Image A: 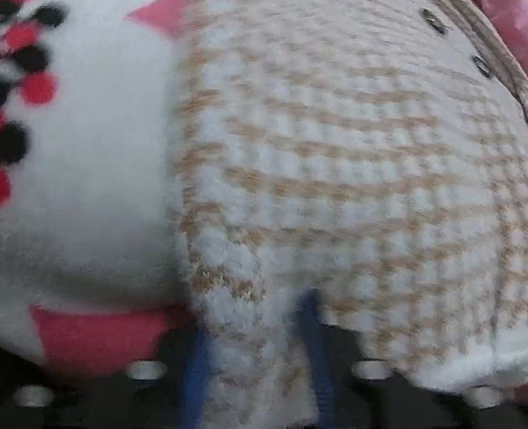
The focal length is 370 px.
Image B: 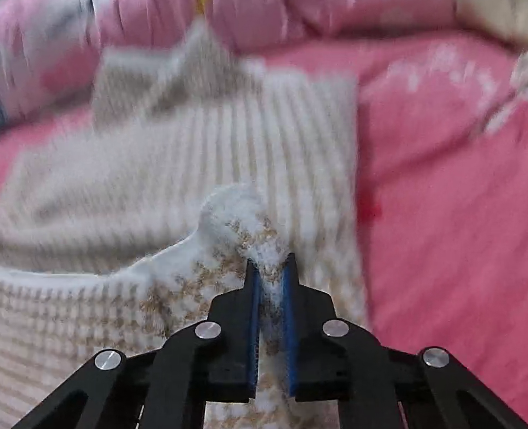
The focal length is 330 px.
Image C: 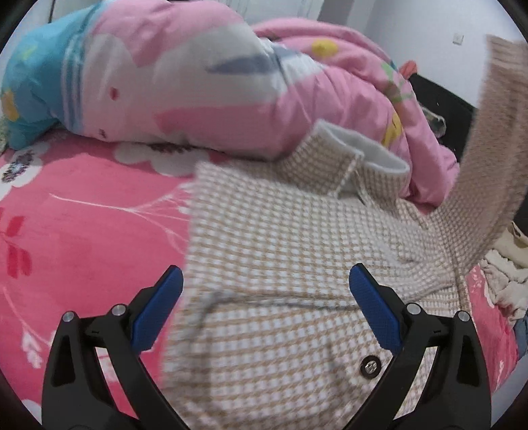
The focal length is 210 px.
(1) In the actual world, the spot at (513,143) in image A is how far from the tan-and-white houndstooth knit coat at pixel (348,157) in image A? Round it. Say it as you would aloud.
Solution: Fifteen centimetres.
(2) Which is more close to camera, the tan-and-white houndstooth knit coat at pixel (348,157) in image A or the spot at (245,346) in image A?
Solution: The spot at (245,346) in image A.
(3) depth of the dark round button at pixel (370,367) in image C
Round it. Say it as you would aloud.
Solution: Fourteen centimetres.
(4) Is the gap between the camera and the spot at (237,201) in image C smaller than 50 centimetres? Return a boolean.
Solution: True
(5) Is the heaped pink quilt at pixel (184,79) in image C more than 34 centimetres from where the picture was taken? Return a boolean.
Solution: False
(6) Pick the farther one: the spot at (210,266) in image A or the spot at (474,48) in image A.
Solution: The spot at (474,48) in image A.
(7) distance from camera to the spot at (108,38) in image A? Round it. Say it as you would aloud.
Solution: Ten centimetres.
